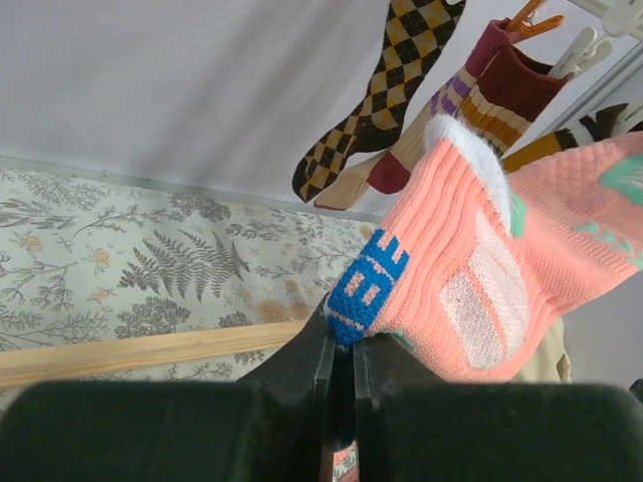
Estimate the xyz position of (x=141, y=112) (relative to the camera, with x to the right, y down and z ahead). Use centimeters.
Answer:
(-19.6, -14.0, 48.8)

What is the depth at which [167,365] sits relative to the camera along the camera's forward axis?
0.412 metres

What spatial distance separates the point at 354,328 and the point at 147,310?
38.2cm

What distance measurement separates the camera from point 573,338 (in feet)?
2.555

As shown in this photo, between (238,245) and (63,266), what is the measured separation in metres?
0.200

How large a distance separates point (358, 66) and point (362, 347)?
50.8cm

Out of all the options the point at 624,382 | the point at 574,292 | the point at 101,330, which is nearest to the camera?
the point at 574,292

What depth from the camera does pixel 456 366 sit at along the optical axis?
118 millimetres

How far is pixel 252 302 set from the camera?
0.515m

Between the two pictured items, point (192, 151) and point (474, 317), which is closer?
point (474, 317)

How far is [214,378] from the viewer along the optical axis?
42.9 cm

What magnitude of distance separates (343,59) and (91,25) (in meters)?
0.262

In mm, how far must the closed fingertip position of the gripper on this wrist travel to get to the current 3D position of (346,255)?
532

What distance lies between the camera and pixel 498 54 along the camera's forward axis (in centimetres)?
35.5

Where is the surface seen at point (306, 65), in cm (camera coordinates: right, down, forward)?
(-1.6, -20.6, 51.1)

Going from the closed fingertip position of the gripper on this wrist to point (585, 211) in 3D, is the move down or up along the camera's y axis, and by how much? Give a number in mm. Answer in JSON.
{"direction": "up", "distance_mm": 34}

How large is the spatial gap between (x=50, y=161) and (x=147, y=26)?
0.196 m

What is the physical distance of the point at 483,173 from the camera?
154mm

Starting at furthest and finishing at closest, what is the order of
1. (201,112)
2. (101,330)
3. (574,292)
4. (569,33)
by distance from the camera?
(569,33) → (201,112) → (101,330) → (574,292)

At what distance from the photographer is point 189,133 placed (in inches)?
20.92

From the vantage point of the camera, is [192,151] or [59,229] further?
[192,151]

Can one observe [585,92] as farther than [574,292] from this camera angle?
Yes

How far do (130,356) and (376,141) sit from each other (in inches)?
11.34

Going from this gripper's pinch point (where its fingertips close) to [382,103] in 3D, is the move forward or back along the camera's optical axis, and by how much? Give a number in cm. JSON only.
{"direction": "forward", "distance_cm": 23.8}

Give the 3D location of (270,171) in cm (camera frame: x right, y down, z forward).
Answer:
(-7.2, -10.1, 63.5)

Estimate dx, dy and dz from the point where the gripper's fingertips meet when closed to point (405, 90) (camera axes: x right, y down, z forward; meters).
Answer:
(0.064, -0.151, 0.221)

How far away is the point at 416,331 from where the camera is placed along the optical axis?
0.109 metres
